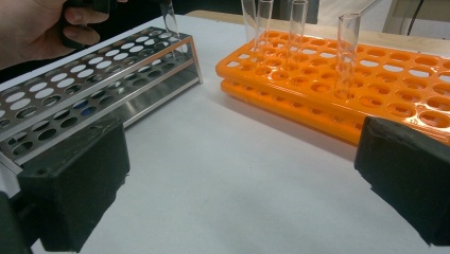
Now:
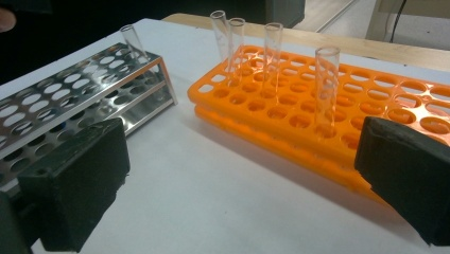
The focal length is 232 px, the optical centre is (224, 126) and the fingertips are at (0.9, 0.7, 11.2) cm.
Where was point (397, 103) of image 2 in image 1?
[411, 73]
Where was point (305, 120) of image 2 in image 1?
[325, 86]
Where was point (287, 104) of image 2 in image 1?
[308, 74]
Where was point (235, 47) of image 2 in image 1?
[260, 30]
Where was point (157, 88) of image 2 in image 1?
[185, 65]
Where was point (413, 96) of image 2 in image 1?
[426, 68]
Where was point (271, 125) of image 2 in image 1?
[293, 91]
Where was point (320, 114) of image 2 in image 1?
[339, 81]
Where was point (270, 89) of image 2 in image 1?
[292, 63]
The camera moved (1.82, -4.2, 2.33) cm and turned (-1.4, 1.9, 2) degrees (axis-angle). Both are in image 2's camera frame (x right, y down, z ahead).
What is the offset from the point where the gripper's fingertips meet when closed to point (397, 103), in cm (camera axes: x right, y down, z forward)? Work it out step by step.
In image 1: (411, 73)
Lens distortion: small
Without the rotation = (411, 73) rotated by (1.4, -1.9, -2) degrees = (398, 62)
Disparity in y = 62 - 103 = -41 px
Pixels from centre = 62 - 126 = -64 px
Depth = (focal length * move down - pixels from centre * move ahead) / disparity = (232 * (-4.2) - (-64) * 2.33) / (-41) = (-974.4 - (-149.12)) / (-41) = -825.28 / (-41) = 20.1 cm
Right of the camera: about 15.2 cm
Down from the camera: about -2.1 cm
From the fingertips = (right, down, depth) - fingertips = (15.2, -2.1, 20.1) - (0.9, 0.7, 11.2) = (14.3, -2.8, 8.9) cm
If I closed now, would that point be between the fingertips? no
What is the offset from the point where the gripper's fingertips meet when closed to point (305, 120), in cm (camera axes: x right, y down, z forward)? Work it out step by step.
In image 1: (325, 86)
Lens distortion: small
Without the rotation = (325, 86) rotated by (1.4, -1.9, -2) degrees = (315, 77)
Disparity in y = 77 - 120 = -43 px
Pixels from centre = 77 - 126 = -49 px
Depth = (focal length * move down - pixels from centre * move ahead) / disparity = (232 * (-4.2) - (-49) * 2.33) / (-43) = (-974.4 - (-114.17)) / (-43) = -860.23 / (-43) = 20.0 cm
Right of the camera = (x - centre x) * depth / focal length = (305 - 224) * 20.0 / 232 = 7.0 cm
Down from the camera = (y - centre y) * depth / focal length = (120 - 126) * 20.0 / 232 = -0.5 cm
From the fingertips = (right, down, depth) - fingertips = (7.0, -0.5, 20.0) - (0.9, 0.7, 11.2) = (6.1, -1.2, 8.8) cm
If I closed now, would that point be between the fingertips? no
